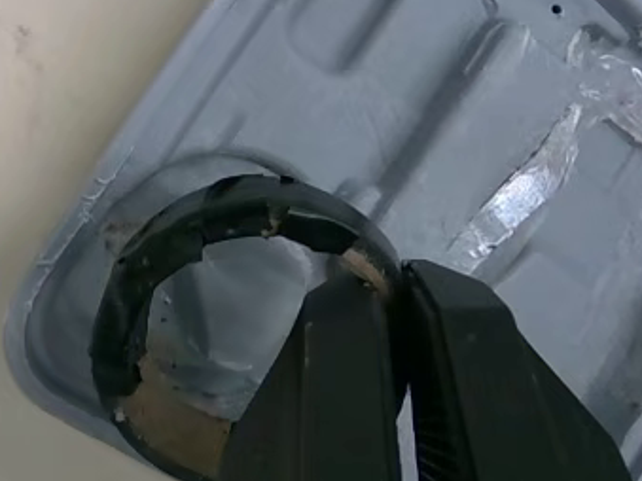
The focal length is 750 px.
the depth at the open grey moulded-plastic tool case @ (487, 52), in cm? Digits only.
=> 14.1
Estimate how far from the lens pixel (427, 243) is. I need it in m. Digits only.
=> 0.144
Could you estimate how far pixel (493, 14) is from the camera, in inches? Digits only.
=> 5.5
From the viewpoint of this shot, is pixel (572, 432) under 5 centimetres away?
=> No.
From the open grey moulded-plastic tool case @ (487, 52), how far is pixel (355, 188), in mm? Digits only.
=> 37
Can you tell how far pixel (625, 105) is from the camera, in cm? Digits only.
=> 15.4
